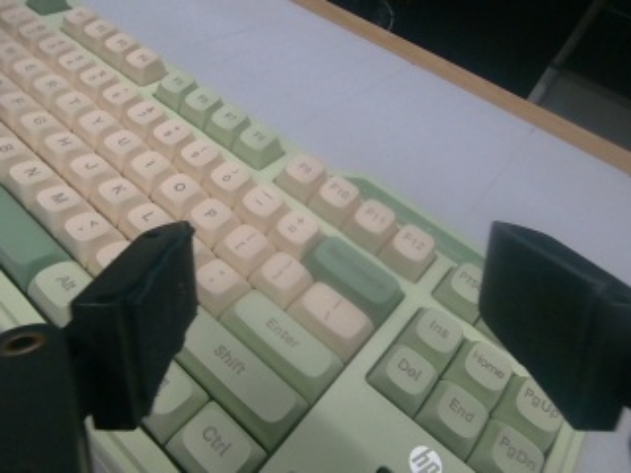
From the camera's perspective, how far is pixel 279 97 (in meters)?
0.30

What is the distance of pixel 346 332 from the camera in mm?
145

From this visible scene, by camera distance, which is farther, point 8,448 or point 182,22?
point 182,22

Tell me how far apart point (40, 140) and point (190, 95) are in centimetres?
7.0

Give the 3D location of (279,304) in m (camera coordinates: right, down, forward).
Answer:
(-0.013, 0.024, 0.151)

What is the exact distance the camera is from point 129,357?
0.214ft

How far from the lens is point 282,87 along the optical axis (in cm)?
31.0

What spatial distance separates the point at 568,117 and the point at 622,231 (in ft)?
4.37

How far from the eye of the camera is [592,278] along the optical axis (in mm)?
72

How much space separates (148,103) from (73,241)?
84mm

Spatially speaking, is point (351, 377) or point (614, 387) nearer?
point (614, 387)

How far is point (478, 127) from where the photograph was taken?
0.33m

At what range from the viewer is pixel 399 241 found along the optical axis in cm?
17.1

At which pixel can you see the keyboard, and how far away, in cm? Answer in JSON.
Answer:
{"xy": [184, 186], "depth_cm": 17.4}

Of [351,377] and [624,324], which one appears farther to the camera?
[351,377]

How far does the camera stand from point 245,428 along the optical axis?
0.12 meters

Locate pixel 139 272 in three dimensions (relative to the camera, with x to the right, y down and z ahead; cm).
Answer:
(-3.0, 0.6, 7.2)

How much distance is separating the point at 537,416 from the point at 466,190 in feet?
0.54
